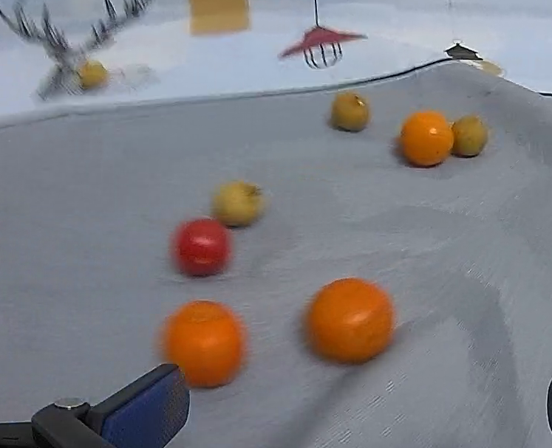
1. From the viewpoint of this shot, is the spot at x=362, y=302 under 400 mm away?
Yes
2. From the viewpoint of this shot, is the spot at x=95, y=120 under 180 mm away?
No
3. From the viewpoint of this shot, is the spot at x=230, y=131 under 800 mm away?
Yes
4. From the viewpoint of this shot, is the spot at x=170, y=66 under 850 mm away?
Yes
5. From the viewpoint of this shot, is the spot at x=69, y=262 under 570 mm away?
Yes
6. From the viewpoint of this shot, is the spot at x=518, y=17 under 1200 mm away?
Yes
